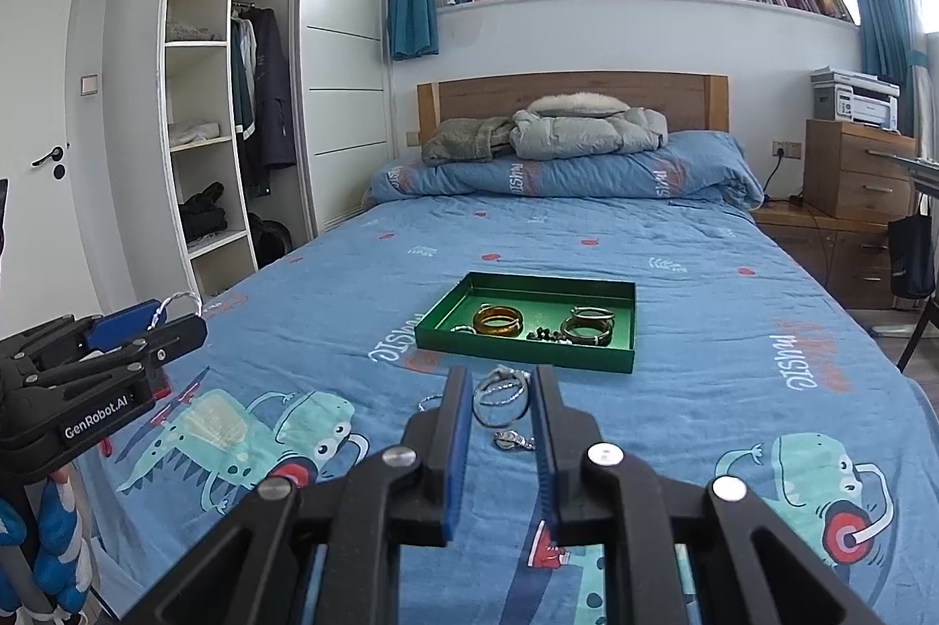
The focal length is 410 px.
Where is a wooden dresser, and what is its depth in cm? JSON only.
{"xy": [845, 254], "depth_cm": 136.2}
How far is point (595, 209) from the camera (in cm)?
131.6
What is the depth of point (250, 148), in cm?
138.7
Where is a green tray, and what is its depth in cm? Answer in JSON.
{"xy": [542, 299], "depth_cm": 70.8}
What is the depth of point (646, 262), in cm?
86.6
